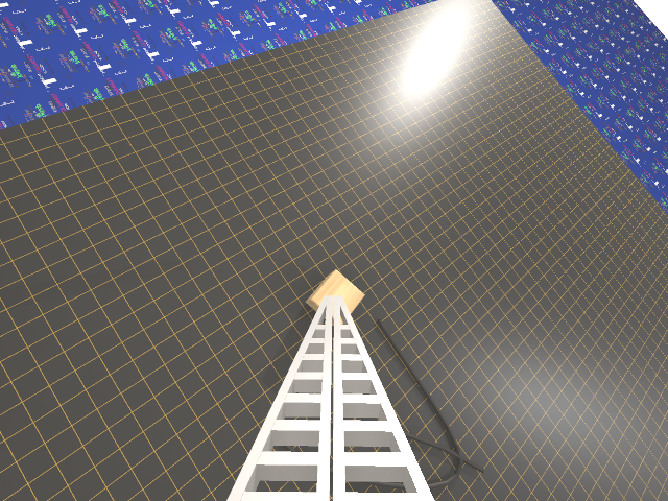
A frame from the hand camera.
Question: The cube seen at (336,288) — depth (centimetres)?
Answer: approximately 20.5 centimeters

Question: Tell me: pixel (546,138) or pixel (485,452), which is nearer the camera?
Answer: pixel (485,452)

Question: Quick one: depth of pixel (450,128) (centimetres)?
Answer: approximately 32.1 centimeters

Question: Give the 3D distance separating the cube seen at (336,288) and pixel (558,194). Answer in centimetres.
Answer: approximately 33.2 centimeters

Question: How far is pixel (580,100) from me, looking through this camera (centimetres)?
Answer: approximately 197.7 centimeters

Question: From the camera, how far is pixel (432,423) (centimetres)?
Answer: approximately 22.7 centimeters

